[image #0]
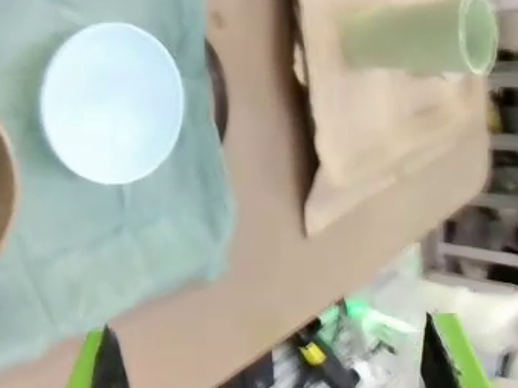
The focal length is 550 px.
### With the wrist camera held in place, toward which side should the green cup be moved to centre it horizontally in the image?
left

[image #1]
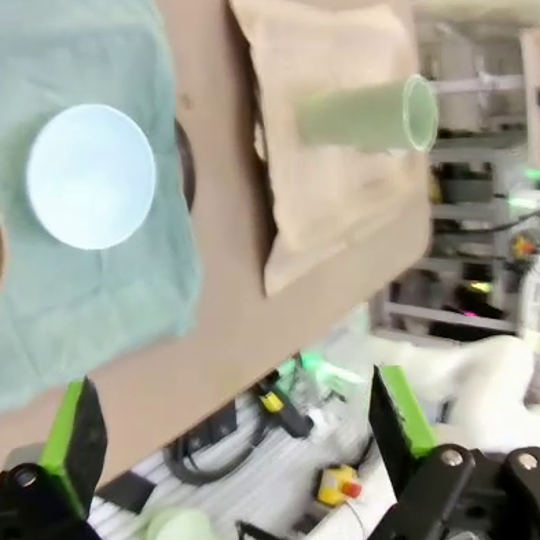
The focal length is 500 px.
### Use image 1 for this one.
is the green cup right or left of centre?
right

